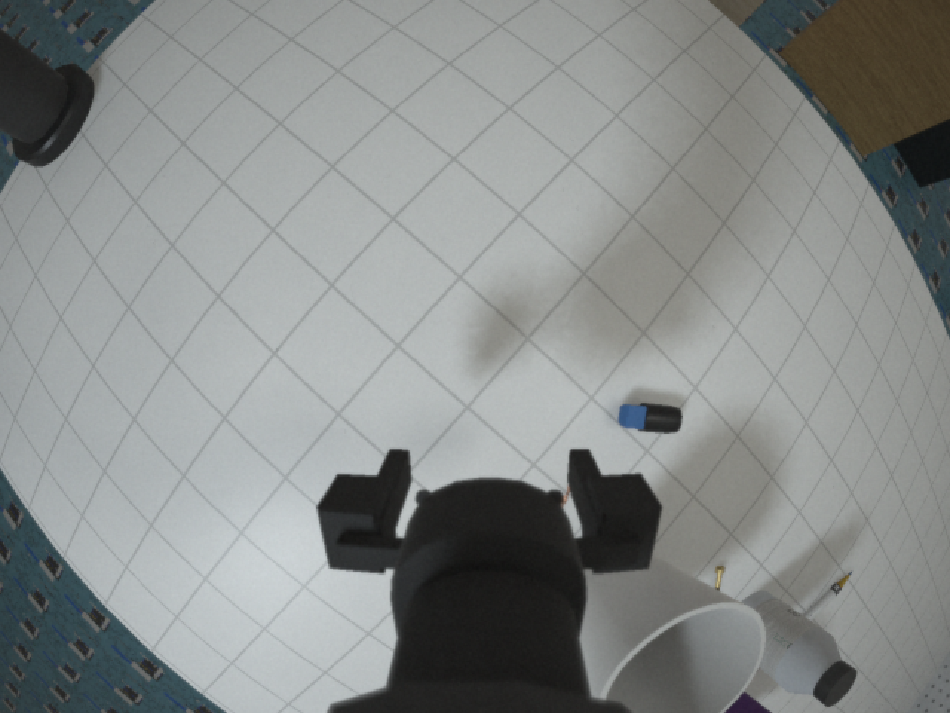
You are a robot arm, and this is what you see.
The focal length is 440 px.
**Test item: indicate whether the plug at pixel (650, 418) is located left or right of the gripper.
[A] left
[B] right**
[B]

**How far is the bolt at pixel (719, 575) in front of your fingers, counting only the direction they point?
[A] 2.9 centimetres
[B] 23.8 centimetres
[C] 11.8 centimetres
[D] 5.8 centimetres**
[D]

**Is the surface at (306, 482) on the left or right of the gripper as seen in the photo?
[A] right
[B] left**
[B]

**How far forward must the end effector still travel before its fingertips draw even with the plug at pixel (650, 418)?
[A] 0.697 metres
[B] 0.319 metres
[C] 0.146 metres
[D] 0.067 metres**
[D]

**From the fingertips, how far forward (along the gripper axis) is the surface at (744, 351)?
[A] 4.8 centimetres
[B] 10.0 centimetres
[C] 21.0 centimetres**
[B]

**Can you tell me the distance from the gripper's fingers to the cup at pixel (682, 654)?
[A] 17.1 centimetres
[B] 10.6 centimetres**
[A]

